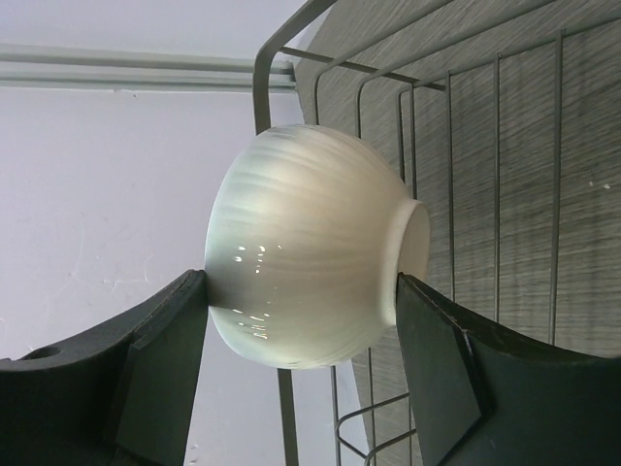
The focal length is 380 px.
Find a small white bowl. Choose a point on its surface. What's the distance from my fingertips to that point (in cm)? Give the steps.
Where the fingertips would meet: at (302, 281), depth ≈ 14.9 cm
Small white bowl: at (315, 223), depth ≈ 12.9 cm
Forward = object depth - fingertip depth = 12.9 - 14.9 = -2.0 cm
Right of the fingertips ≈ 0.5 cm
Down from the fingertips ≈ -2.2 cm
Straight-line distance = √(forward² + right² + down²) = √((-2.0)² + 0.5² + (-2.2)²) = 3.0 cm
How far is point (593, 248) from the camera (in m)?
0.173
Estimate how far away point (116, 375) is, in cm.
7.4
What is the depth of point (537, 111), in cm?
18.9
